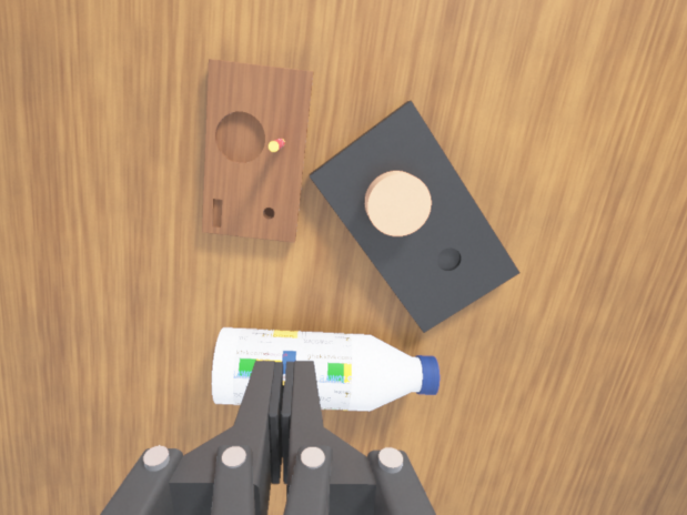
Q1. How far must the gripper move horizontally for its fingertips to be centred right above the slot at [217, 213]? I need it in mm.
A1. 66 mm

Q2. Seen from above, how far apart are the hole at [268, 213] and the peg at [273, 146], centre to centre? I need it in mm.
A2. 52 mm

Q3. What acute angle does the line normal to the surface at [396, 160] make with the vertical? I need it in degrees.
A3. 0°

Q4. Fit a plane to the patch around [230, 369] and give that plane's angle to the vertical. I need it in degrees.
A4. 63°

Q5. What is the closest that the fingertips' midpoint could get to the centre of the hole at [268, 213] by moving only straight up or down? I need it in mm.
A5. 28 mm

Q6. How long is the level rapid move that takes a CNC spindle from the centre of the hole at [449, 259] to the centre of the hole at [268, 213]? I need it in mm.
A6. 142 mm

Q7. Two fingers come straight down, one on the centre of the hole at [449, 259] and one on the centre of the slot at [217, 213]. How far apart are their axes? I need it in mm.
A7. 180 mm

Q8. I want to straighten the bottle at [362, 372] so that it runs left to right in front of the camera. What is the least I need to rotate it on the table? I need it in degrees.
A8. 4°

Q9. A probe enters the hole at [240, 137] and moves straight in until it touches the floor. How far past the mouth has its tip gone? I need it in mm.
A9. 6 mm

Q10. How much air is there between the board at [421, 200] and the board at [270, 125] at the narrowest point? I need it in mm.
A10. 5 mm

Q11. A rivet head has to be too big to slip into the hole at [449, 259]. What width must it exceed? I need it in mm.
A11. 18 mm

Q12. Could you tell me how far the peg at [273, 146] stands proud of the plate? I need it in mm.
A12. 54 mm

